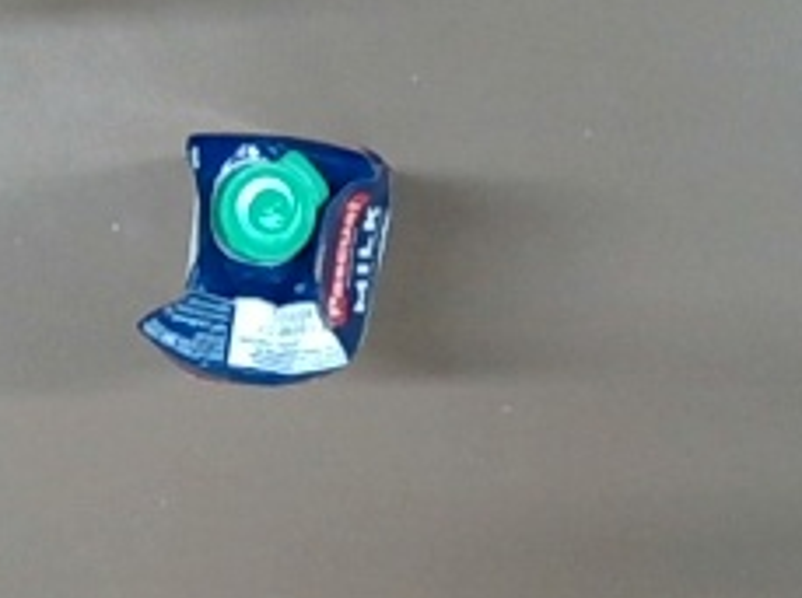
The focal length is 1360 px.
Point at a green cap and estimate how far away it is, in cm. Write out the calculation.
Position in the image: (271, 201)
Opposite edges: (211, 208), (320, 208)
Size in the image = 320 - 211 = 109 px
Physical size ~ 3.3 cm
Depth = focal length * physical size / size in the image = 1360 * 3.3 / 109 = 41.2 cm
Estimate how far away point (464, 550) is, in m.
0.633
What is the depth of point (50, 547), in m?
0.638
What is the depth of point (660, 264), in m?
0.611
